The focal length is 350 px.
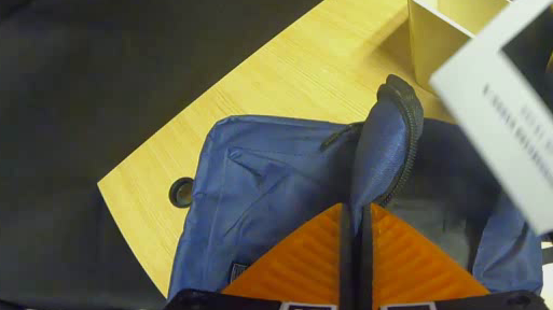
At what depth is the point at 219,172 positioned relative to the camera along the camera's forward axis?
402mm

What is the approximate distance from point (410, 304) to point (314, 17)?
0.626 metres

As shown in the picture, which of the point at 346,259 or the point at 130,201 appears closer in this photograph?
the point at 346,259

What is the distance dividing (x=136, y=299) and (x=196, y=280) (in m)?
0.316

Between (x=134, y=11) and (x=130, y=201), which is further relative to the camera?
(x=130, y=201)

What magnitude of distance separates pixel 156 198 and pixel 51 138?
20.0cm

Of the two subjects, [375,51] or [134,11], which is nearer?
[134,11]

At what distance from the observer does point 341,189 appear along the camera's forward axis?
37.5cm

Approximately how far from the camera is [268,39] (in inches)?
23.54

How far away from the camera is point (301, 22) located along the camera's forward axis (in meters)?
0.607

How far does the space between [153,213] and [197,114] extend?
20.8 centimetres

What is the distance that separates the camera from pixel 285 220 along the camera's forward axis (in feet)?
1.234

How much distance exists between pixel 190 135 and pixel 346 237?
489 millimetres

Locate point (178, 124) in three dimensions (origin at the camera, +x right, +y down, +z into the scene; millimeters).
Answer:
(-173, -54, 592)

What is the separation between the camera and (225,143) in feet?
1.336

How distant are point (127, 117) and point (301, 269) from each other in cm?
49.7

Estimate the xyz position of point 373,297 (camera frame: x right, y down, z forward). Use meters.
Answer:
(0.024, 0.048, 0.089)

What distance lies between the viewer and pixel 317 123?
405mm

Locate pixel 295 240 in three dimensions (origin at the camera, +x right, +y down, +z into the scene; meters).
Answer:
(0.006, 0.036, 0.124)

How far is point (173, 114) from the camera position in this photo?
0.592m

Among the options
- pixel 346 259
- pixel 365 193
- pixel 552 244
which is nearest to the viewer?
pixel 346 259

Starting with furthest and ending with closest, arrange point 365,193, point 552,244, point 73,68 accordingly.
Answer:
point 73,68 → point 552,244 → point 365,193

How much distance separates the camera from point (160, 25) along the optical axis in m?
0.419
